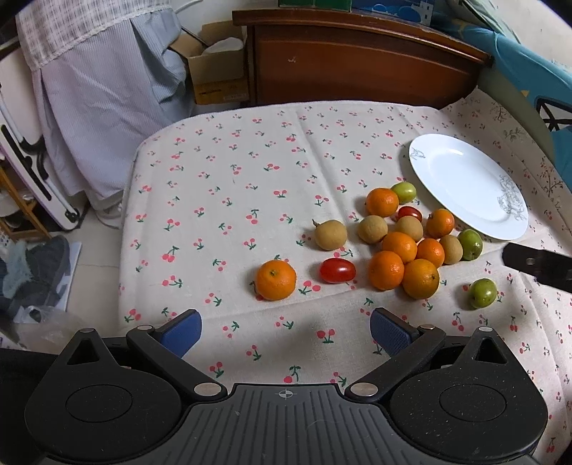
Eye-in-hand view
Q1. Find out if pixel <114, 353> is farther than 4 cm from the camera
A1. yes

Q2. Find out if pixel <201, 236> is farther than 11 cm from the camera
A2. yes

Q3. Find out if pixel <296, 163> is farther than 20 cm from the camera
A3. yes

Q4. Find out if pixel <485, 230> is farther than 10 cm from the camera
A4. yes

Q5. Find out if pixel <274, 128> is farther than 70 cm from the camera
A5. no

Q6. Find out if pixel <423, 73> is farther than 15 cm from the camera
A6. yes

